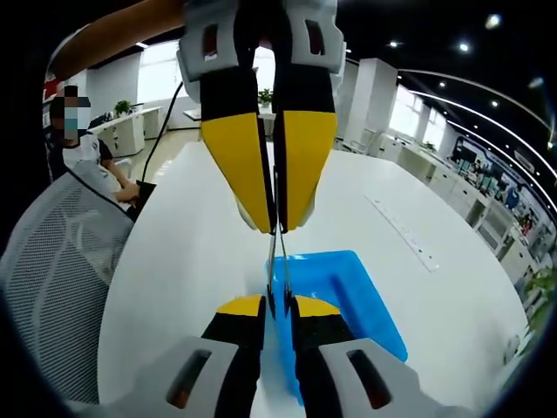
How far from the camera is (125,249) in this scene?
225 mm

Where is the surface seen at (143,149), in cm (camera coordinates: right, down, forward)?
(-263.9, -117.5, 276.8)

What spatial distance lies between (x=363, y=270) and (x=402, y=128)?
17.821 feet

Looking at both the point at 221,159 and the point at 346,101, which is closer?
the point at 221,159

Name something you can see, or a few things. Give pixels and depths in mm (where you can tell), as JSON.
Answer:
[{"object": "blue container", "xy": [370, 304], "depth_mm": 179}, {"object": "tweezers", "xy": [272, 261]}]

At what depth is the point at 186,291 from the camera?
0.20m

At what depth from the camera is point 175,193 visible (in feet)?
1.25

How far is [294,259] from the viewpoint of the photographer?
0.21 m

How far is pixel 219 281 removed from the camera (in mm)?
224

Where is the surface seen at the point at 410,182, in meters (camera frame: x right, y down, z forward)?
(0.652, -0.134, 0.735)

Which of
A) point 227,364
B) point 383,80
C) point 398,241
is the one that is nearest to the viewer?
point 227,364

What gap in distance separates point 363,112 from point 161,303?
14.640 feet

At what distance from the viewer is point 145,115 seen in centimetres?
290.1

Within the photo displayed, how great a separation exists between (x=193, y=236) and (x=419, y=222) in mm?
583

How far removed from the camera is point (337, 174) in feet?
1.99

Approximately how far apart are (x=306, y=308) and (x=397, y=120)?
5.41 metres

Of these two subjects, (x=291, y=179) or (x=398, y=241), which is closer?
(x=291, y=179)

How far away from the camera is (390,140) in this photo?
2852mm
